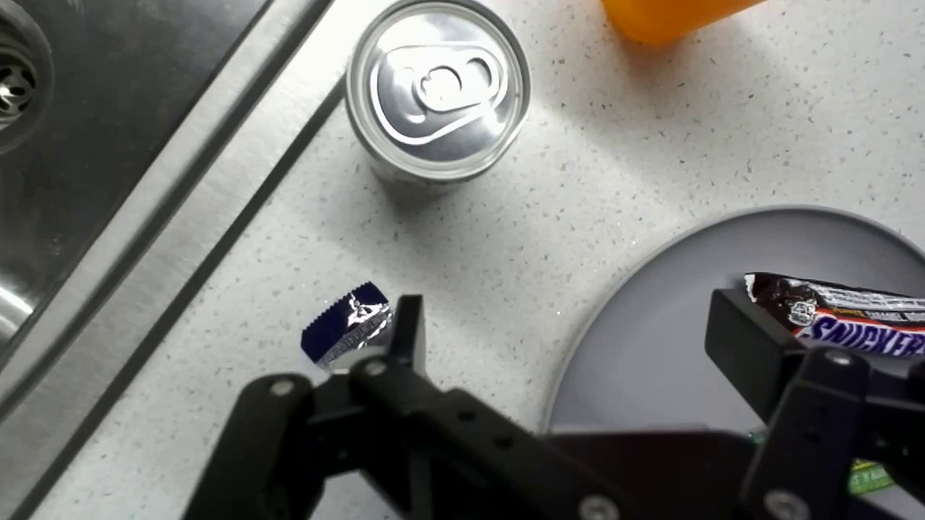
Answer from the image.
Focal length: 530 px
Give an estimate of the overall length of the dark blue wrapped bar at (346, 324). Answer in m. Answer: 0.04 m
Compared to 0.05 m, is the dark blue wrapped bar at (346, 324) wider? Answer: No
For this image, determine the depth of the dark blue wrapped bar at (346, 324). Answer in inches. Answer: 10 in
